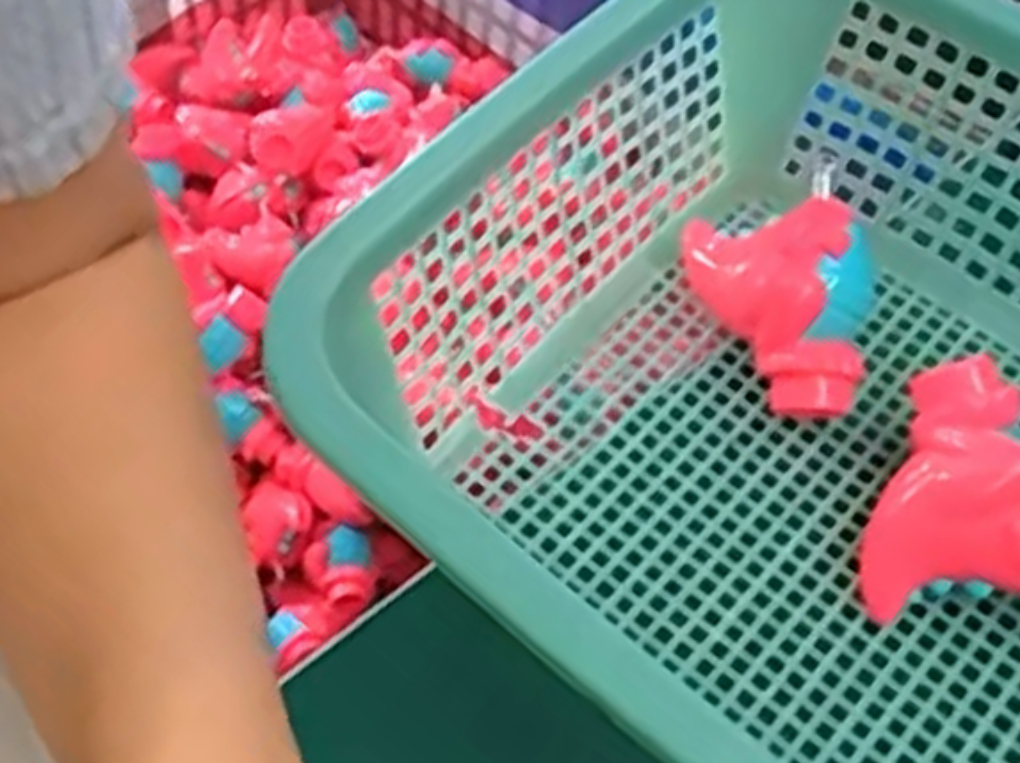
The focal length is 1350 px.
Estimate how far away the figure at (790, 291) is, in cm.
44.0
